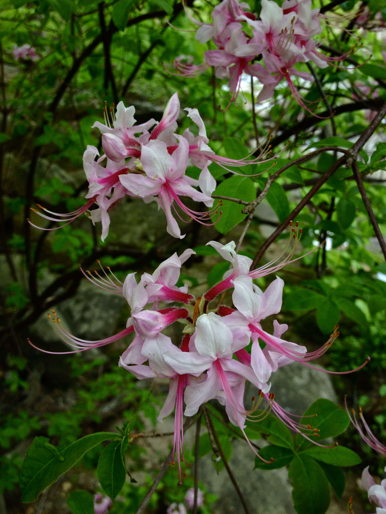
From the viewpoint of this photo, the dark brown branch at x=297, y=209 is eight inches away.
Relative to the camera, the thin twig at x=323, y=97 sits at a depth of eleven inches.
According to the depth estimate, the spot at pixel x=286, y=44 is nine inches from the camera.
